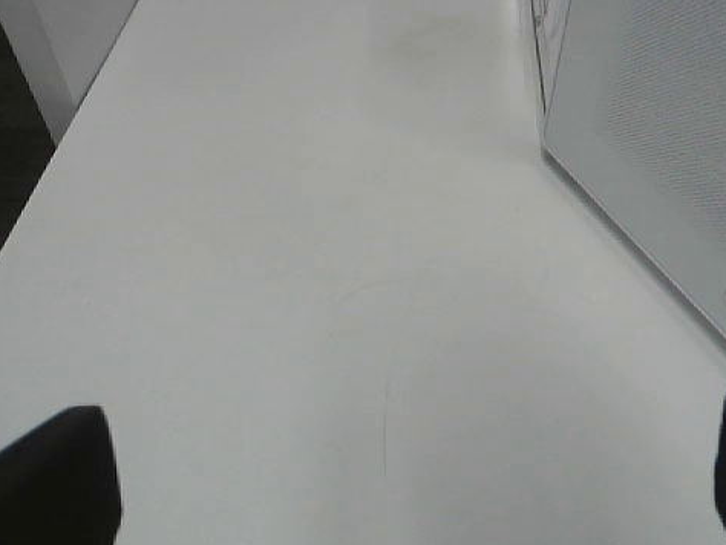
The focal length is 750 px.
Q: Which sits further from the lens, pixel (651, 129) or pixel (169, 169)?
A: pixel (169, 169)
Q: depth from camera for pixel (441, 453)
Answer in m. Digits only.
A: 0.383
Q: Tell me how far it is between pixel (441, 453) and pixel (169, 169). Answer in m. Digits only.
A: 0.283
